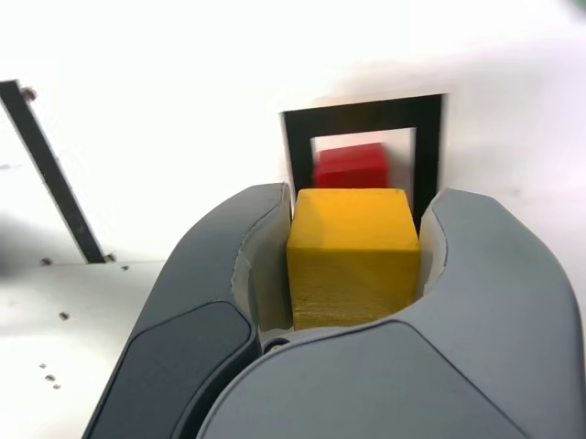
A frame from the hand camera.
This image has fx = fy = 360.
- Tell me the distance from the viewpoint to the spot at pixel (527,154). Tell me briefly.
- 0.216 m, roughly.
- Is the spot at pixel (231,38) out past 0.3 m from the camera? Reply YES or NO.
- NO
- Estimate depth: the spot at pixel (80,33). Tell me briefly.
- Close to 0.214 m.
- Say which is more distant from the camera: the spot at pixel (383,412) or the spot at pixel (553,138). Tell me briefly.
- It's the spot at pixel (553,138).
